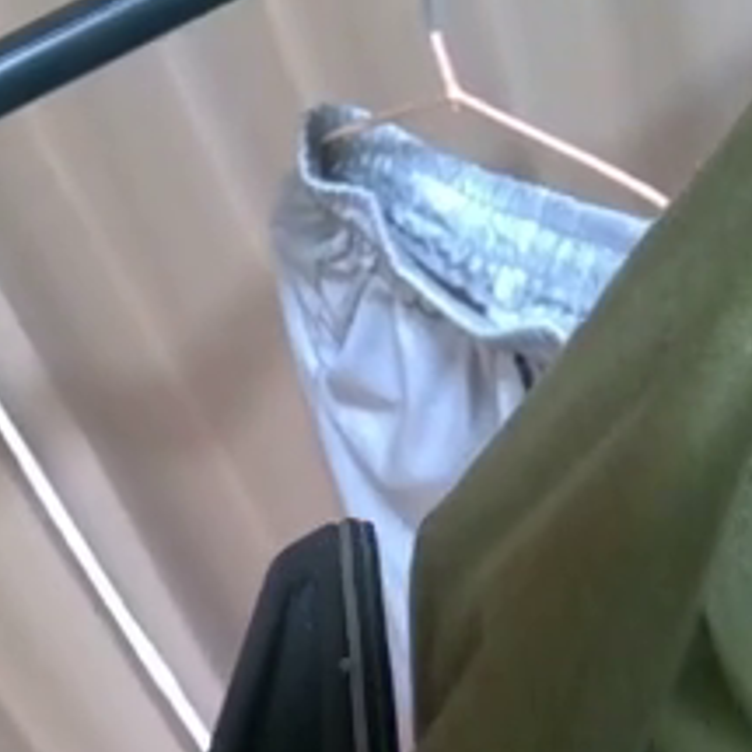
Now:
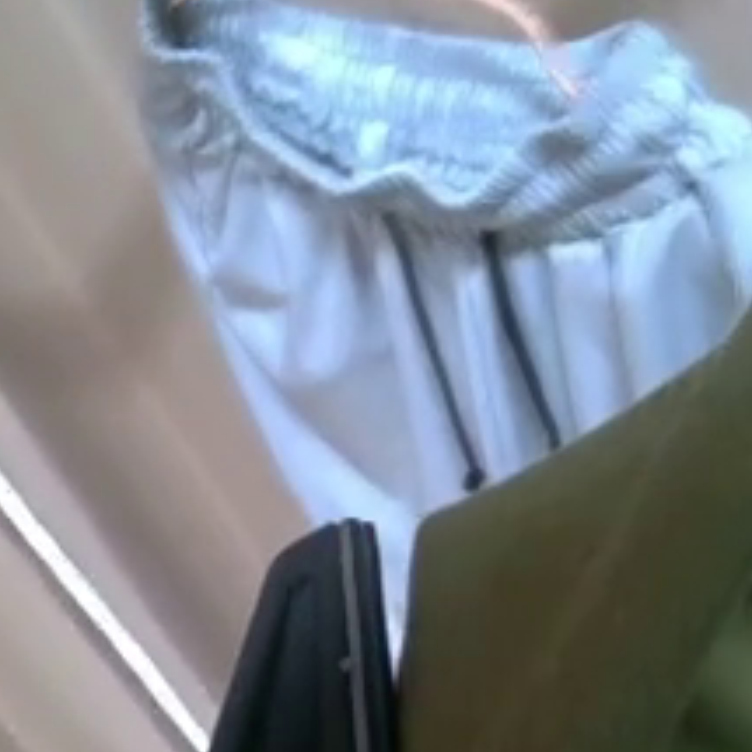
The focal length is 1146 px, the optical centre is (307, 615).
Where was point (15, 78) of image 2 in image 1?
[141, 175]
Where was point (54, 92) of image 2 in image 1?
[174, 190]
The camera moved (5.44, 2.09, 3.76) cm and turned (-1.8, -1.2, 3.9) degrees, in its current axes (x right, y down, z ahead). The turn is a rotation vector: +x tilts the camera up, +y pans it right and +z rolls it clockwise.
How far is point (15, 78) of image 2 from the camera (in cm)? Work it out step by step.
Same point in image 1: (141, 175)
Lens distortion: small
With the camera's turn undone = (141, 175) rotated by (1.8, 1.2, -3.9) degrees = (132, 146)
Disparity in x = 132 - 15 = 117 px
Pixels from centre = 132 - 307 = -175 px
Depth = (focal length * move right - pixels from centre * move ahead) / disparity = (1146 * 5.44 - (-175) * 3.76) / 117 = (6234.24 - (-658)) / 117 = 6892.24 / 117 = 58.9 cm
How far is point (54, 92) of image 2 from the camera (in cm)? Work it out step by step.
Same point in image 1: (174, 190)
Lens distortion: small
With the camera's turn undone = (174, 190) rotated by (1.8, 1.2, -3.9) degrees = (167, 159)
Disparity in x = 167 - 54 = 113 px
Pixels from centre = 167 - 307 = -140 px
Depth = (focal length * move right - pixels from centre * move ahead) / disparity = (1146 * 5.44 - (-140) * 3.76) / 113 = (6234.24 - (-526.4)) / 113 = 6760.64 / 113 = 59.8 cm
